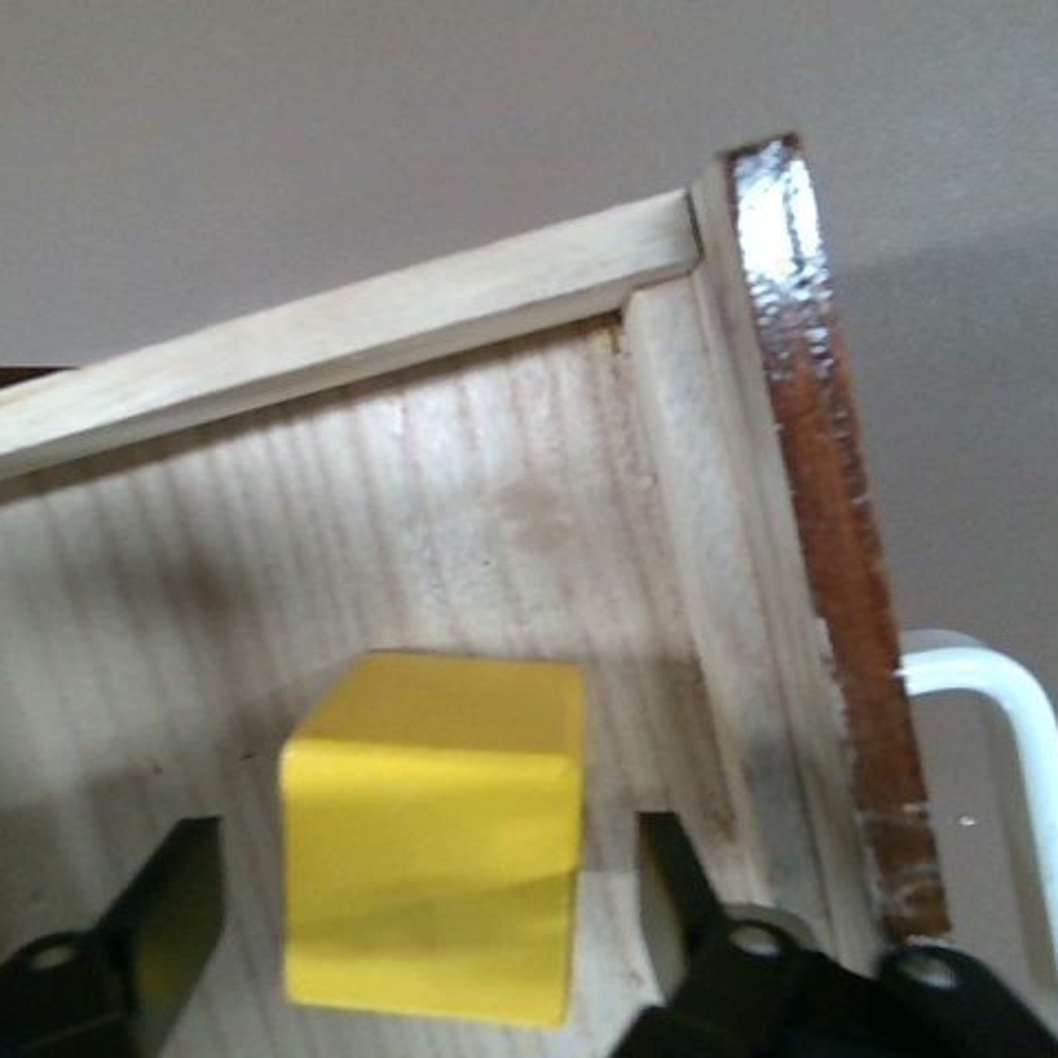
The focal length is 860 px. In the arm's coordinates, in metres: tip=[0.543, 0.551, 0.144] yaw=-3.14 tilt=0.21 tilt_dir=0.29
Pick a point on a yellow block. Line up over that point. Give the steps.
Yellow block: at (428, 862)
Going straight down, the gripper lands at: (429, 842)
Gap right in the picture: about 0.006 m
Gap up in the picture: about 0.011 m, ignoring height (the point only appears below the landing spot because of the viewpoint)
Picture right, in the arm's axes = (cos(yaw), sin(yaw)) = (cos(-3.14), sin(-3.14)) = (-1.000, -0.002)
Picture up, in the arm's axes = (-sin(yaw), cos(yaw)) = (0.002, -1.000)
Move = gap right * picture right + gap up * picture up = 0.006 * (-1.000, -0.002) + 0.011 * (0.002, -1.000) = (-0.006, -0.011) m
Target = tip + move = (0.543, 0.551) + (-0.006, -0.011) = (0.537, 0.540) m
Length of the move = sqrt((-0.006)^2 + (-0.011)^2) = 0.013 m
Lined up before the move (within 0.02 m)? 0.013 < 0.02, so yes
